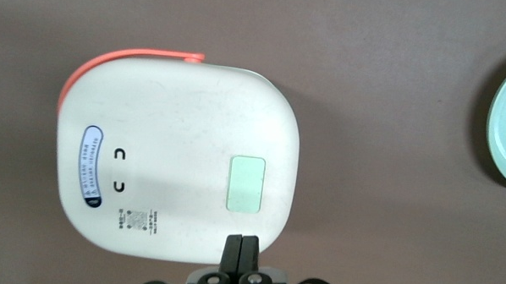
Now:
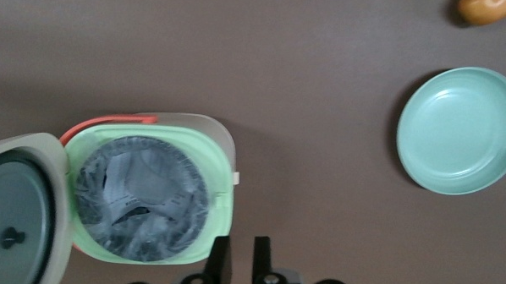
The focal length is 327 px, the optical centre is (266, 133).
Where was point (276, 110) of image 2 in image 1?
[338, 75]
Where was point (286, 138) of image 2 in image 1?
[347, 111]
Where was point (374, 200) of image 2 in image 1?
[446, 197]
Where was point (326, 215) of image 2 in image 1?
[385, 210]
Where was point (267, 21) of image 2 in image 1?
out of view
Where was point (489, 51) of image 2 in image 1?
out of view
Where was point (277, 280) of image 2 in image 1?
on the gripper
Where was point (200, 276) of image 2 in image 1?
on the gripper
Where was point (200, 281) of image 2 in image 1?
on the gripper
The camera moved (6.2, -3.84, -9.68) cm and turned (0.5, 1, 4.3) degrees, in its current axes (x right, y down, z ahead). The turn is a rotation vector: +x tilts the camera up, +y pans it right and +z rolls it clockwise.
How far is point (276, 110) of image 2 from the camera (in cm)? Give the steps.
Same point in image 1: (338, 75)
Lens distortion: small
Corrected for the turn = (338, 75) rotated by (-0.5, -1, -4.3) degrees = (328, 73)
Disparity in x = 328 - 276 = 52 px
Pixels from centre = 328 - 266 = 62 px
Depth = (focal length * move right - pixels from centre * move ahead) / disparity = (327 * 6.2 - 62 * (-9.68)) / 52 = (2027.4 - (-600.16)) / 52 = 2627.56 / 52 = 50.5 cm
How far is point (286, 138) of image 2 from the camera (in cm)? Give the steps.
Same point in image 1: (347, 111)
Lens distortion: small
Corrected for the turn = (347, 111) rotated by (-0.5, -1, -4.3) degrees = (339, 108)
Disparity in x = 339 - 286 = 53 px
Pixels from centre = 339 - 266 = 73 px
Depth = (focal length * move right - pixels from centre * move ahead) / disparity = (327 * 6.2 - 73 * (-9.68)) / 53 = (2027.4 - (-706.64)) / 53 = 2734.04 / 53 = 51.6 cm
